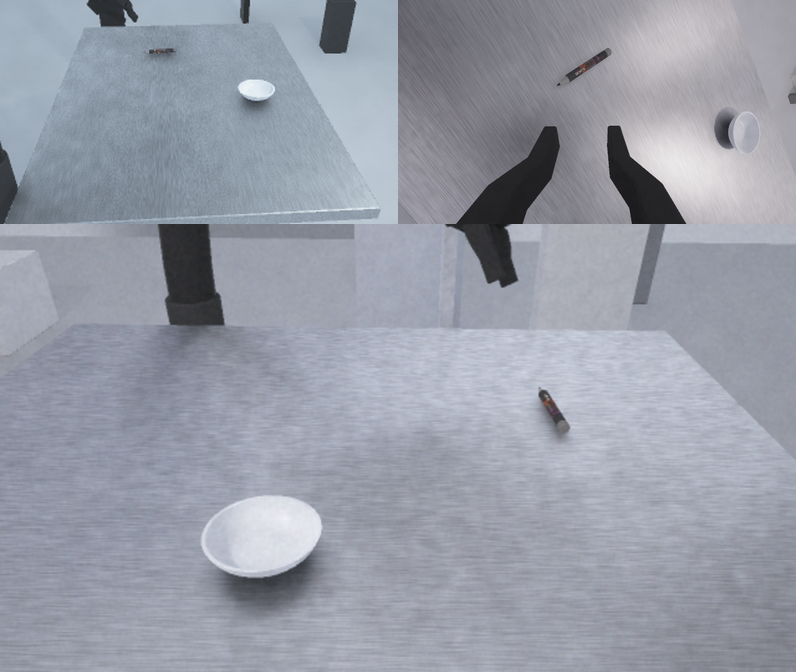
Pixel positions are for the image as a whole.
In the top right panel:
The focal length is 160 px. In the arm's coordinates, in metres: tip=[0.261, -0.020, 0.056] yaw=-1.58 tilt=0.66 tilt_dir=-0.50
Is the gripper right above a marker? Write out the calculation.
Marker: at (586, 67)
Where the gripper would land if lowered straight down: (559, 126)
Error right in the image ≈ 0.038 m
Error up in the image ≈ 0.089 m
Image right, in the arm's axes = (cos(yaw), sin(yaw)) = (cos(-1.58), sin(-1.58)) = (-0.009, -1.000)
Image up, in the arm's axes = (-sin(yaw), cos(yaw)) = (1.000, -0.009)
Move = error right × image right + error up × image up = 0.038 × (-0.009, -1.000) + 0.089 × (1.000, -0.009) = (0.089, -0.039) m
Target = tip + move = (0.261, -0.020) + (0.089, -0.039) = (0.350, -0.059) m
Distance to move = √(0.089² + (-0.039)²) = 0.097 m
Lined up (within 0.02 m)? 0.097 ≥ 0.02, so no
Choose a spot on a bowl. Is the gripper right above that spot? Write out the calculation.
Bowl: at (744, 132)
Where the gripper would land if lowered straight down: (559, 126)
Error right in the image ≈ 0.429 m
Error up in the image ≈ -0.028 m
Image right, in the arm's axes = (cos(yaw), sin(yaw)) = (cos(-1.58), sin(-1.58)) = (-0.009, -1.000)
Image up, in the arm's axes = (-sin(yaw), cos(yaw)) = (1.000, -0.009)
Move = error right × image right + error up × image up = 0.429 × (-0.009, -1.000) + (-0.028) × (1.000, -0.009) = (-0.032, -0.429) m
Target = tip + move = (0.261, -0.020) + (-0.032, -0.429) = (0.229, -0.449) m
Distance to move = √((-0.032)² + (-0.429)²) = 0.430 m
Lined up (within 0.02 m)? 0.430 ≥ 0.02, so no
